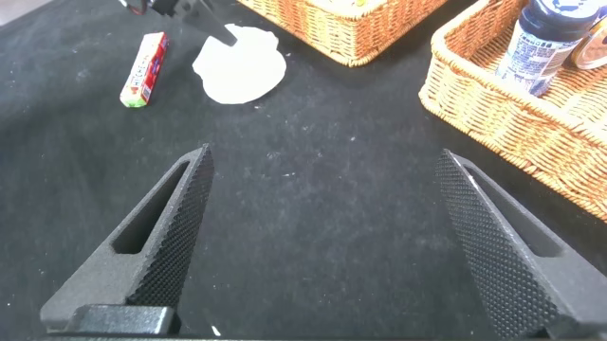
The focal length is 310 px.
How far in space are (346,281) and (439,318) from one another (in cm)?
6.9

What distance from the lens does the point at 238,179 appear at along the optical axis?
11.92 inches

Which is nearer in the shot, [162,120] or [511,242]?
[511,242]

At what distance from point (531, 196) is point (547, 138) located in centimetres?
5.1

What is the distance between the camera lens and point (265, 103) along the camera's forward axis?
35.2 centimetres

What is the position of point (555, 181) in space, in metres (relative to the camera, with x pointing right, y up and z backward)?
(0.204, -0.006, -0.245)

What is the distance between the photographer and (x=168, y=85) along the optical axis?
0.395 metres

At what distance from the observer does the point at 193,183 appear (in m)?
0.104

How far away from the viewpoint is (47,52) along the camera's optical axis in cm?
48.0

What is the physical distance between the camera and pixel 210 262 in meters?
0.263

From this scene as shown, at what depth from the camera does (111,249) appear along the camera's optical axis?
7.9 centimetres

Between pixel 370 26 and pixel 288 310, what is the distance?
292 millimetres

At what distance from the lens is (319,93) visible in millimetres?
347

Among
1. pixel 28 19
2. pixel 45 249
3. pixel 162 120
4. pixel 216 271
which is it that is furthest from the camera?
pixel 28 19

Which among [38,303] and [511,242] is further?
[38,303]

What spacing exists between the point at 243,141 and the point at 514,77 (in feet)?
0.875

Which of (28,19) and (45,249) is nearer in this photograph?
(45,249)

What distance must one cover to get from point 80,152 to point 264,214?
0.798 ft

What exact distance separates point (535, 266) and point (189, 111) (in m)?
0.360

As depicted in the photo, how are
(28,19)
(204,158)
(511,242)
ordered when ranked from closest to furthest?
(511,242) → (204,158) → (28,19)

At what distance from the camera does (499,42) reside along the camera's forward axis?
33.5 centimetres

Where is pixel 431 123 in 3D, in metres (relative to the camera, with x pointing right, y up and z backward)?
(0.128, 0.050, -0.304)

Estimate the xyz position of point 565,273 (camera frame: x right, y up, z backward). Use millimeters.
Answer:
(61, -23, -71)
